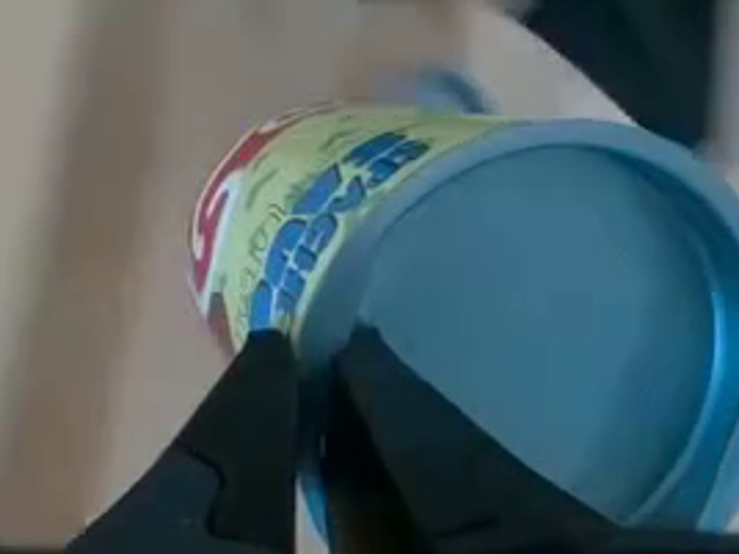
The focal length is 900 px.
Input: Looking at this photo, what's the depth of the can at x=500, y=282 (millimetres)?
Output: Roughly 123 mm from the viewpoint.
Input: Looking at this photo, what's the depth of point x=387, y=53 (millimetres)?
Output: Roughly 497 mm from the viewpoint.
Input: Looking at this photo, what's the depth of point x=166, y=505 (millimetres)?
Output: Roughly 63 mm from the viewpoint.
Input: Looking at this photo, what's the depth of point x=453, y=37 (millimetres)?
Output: Roughly 513 mm from the viewpoint.
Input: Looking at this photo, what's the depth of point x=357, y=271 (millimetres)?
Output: Roughly 103 mm from the viewpoint.
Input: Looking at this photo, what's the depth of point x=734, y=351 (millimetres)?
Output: Roughly 134 mm from the viewpoint.
